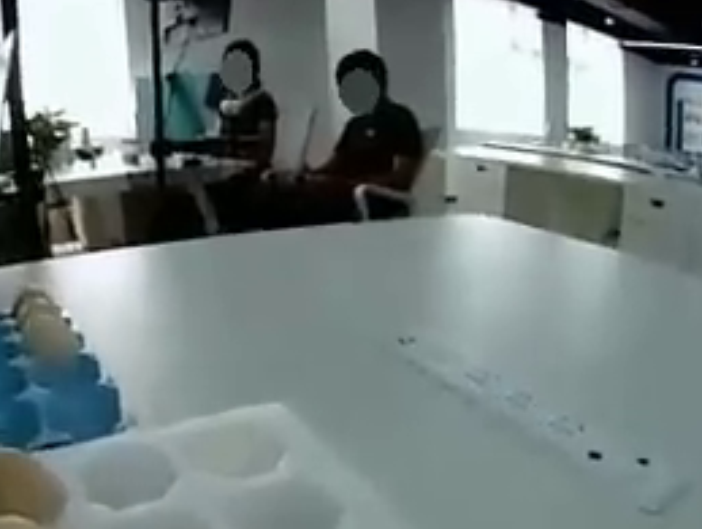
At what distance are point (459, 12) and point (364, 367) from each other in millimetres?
6000

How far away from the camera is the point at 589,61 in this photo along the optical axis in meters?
6.73

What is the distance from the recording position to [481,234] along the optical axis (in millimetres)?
943

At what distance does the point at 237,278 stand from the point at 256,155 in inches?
79.44

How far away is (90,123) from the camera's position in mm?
4279

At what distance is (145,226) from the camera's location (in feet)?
8.29

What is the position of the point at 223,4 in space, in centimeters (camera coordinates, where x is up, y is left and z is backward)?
(87.0, 37.7, -172.4)

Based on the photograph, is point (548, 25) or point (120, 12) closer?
point (120, 12)

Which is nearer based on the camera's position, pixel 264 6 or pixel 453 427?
pixel 453 427

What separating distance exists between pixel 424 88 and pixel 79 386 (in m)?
4.75

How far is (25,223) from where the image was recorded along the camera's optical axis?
3.069 ft

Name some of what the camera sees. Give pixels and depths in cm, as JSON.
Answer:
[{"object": "white tray", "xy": [223, 481], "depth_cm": 22.9}]

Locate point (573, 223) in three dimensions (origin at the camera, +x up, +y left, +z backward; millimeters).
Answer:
(264, -1318, -3207)

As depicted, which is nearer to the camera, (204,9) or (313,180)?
(204,9)

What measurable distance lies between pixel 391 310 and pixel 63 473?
0.39 meters

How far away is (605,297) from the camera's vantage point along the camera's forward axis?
63.9 cm

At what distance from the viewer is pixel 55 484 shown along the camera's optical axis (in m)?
0.20

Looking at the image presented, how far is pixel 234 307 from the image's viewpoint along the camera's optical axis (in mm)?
559
